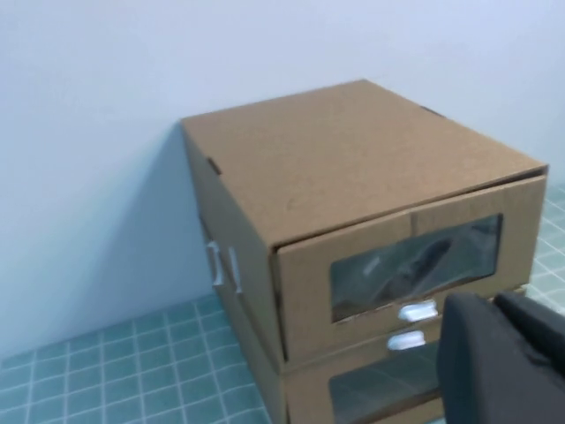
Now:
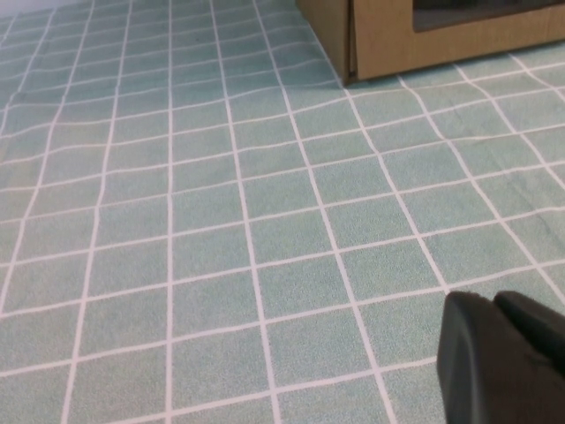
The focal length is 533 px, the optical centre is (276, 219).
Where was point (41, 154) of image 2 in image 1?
out of view
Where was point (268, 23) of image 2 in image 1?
[221, 379]
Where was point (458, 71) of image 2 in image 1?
out of view
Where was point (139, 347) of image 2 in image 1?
out of view
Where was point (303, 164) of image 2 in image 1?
out of view
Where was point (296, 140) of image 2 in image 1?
out of view
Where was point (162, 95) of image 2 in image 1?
out of view
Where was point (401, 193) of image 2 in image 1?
out of view
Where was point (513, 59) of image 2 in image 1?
out of view
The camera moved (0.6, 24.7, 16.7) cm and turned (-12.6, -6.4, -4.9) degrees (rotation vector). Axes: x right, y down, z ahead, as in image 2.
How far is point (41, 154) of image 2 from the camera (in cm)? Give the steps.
In image 1: out of view, so can't triangulate
Depth ≈ 41.2 cm
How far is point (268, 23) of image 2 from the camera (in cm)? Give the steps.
In image 1: (221, 379)
Lens distortion: small
Corrected for the turn = (221, 379) rotated by (12.6, 6.4, 4.9) degrees = (274, 254)
Disparity in y = 254 − 23 = 231 px
Pixels from centre = 254 − 219 = 35 px
Depth = (focal length × move down − pixels from centre × move ahead) / disparity = (533 × 24.7 − 35 × 16.7) / 231 = (13165.1 − 584.5) / 231 = 12580.6 / 231 = 54.5 cm
